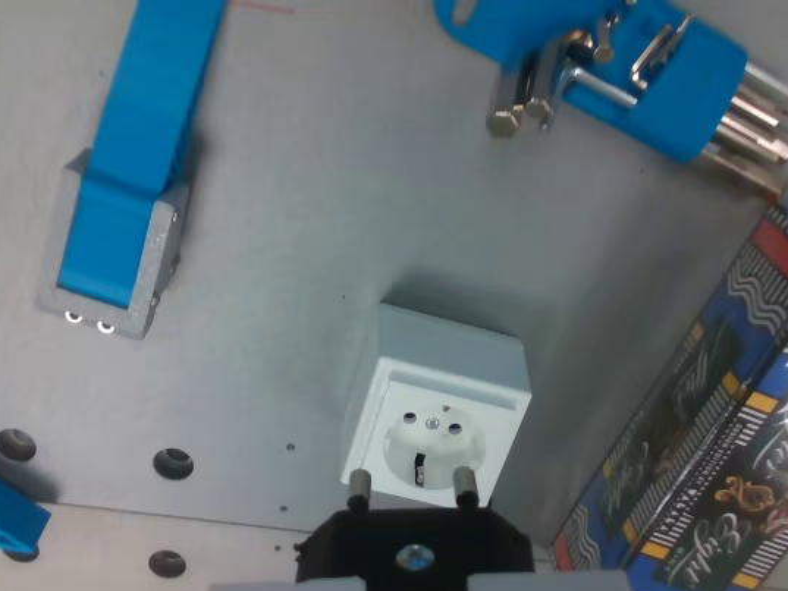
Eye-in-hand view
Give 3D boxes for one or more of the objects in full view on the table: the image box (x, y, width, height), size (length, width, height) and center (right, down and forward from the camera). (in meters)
1. white power socket: [342, 304, 189, 202], [0.064, 0.063, 0.051], [0.014, 0.045, 0.359] m

